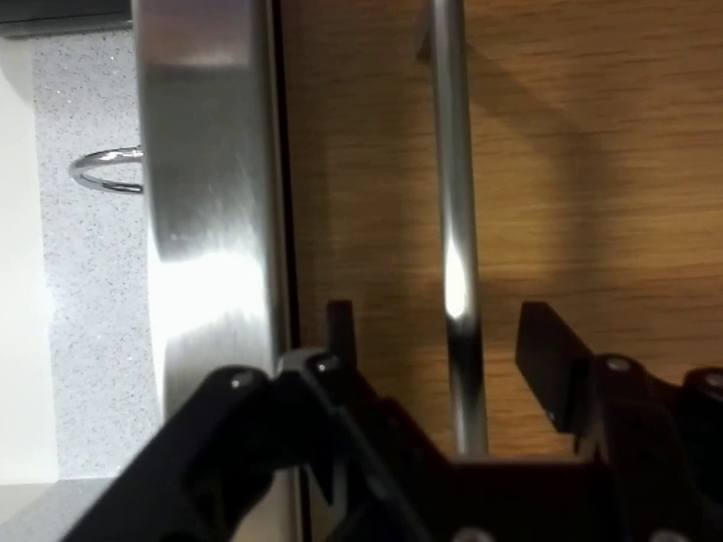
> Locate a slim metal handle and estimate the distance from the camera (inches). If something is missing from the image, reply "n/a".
(455, 204), 5.8in
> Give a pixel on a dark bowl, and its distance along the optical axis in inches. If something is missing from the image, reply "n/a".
n/a
